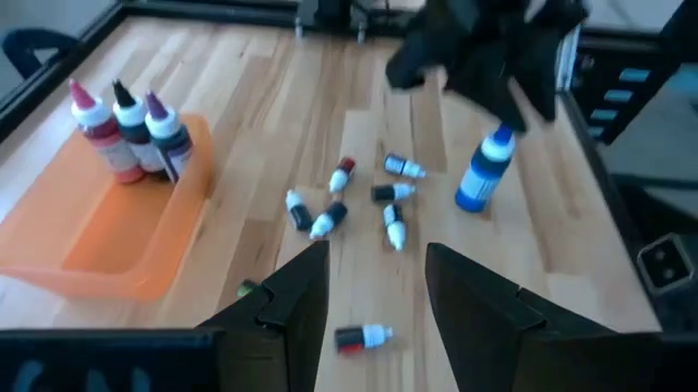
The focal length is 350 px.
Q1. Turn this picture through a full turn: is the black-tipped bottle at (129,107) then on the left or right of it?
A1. left

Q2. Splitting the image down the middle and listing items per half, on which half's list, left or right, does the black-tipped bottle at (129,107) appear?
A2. left

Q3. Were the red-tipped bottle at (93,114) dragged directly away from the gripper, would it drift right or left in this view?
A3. left

